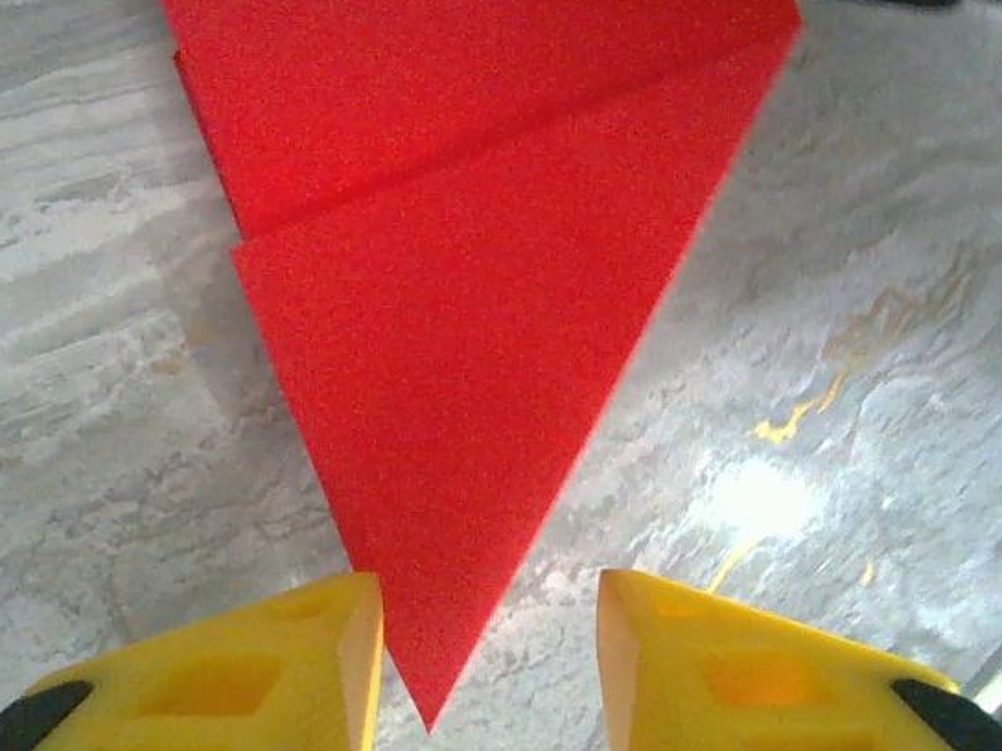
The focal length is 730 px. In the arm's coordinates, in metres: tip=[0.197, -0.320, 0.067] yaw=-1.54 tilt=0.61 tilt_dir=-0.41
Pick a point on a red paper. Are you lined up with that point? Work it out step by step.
Red paper: at (474, 109)
Going straight down, the gripper lands at: (441, 571)
Gap right in the image ≈ 0.002 m
Gap up in the image ≈ 0.073 m
Image right, in the arm's axes = (cos(yaw), sin(yaw)) = (cos(-1.54), sin(-1.54)) = (0.031, -1.000)
Image up, in the arm's axes = (-sin(yaw), cos(yaw)) = (1.000, 0.031)
Move = gap right * image right + gap up * image up = 0.002 * (0.031, -1.000) + 0.073 * (1.000, 0.031) = (0.073, 0.000) m
Goal = tip + move = (0.197, -0.320) + (0.073, 0.000) = (0.270, -0.320) m
Distance to move = sqrt(0.073^2 + 0.000^2) = 0.073 m
Lined up (within 0.02 m)? 0.073 >= 0.02, so no
